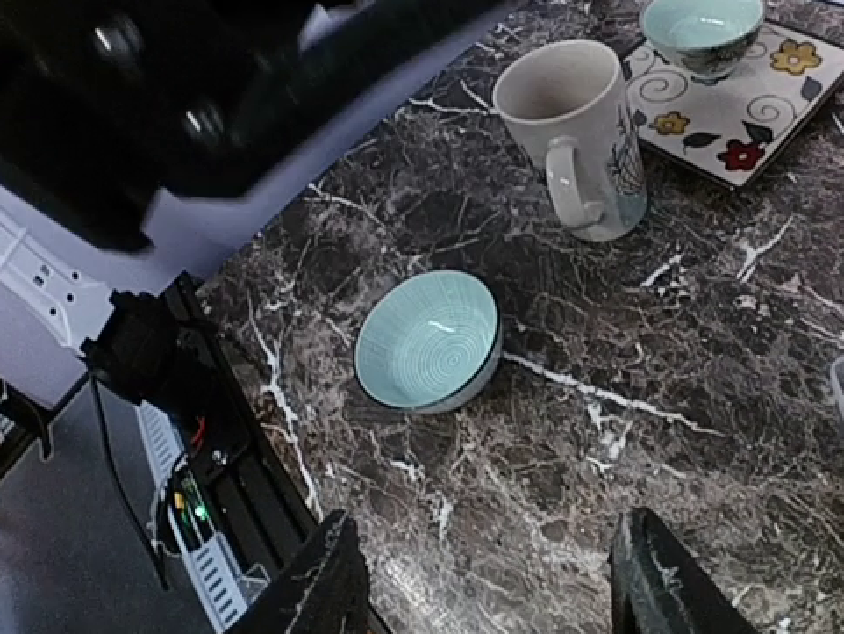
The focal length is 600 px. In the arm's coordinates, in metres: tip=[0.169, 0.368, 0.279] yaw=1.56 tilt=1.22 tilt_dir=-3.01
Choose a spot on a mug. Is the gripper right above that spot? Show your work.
Mug: at (592, 134)
Going straight down, the gripper lands at: (660, 630)
Error right in the image ≈ 0.015 m (as if seen from straight overhead; perspective puts the point's pixel left of the landing spot)
Error up in the image ≈ 0.282 m
Image right, in the arm's axes = (cos(yaw), sin(yaw)) = (cos(1.56), sin(1.56)) = (0.011, 1.000)
Image up, in the arm's axes = (-sin(yaw), cos(yaw)) = (-1.000, 0.011)
Move = error right × image right + error up × image up = 0.015 × (0.011, 1.000) + 0.282 × (-1.000, 0.011) = (-0.282, 0.018) m
Target = tip + move = (0.169, 0.368) + (-0.282, 0.018) = (-0.113, 0.386) m
Distance to move = √((-0.282)² + 0.018²) = 0.283 m
Lined up (within 0.02 m)? 0.283 ≥ 0.02, so no
